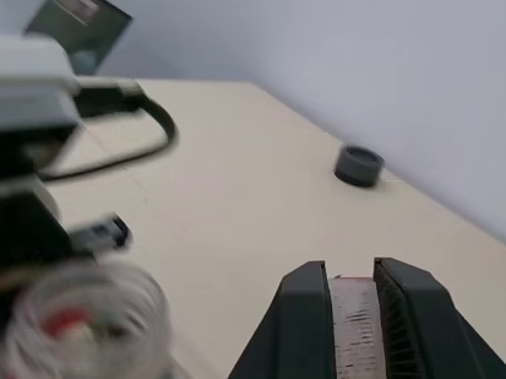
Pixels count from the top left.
Teleop here, how wide is the removed cap @ column 359, row 167 so I can set the jaws? Roughly is fine.

6 centimetres

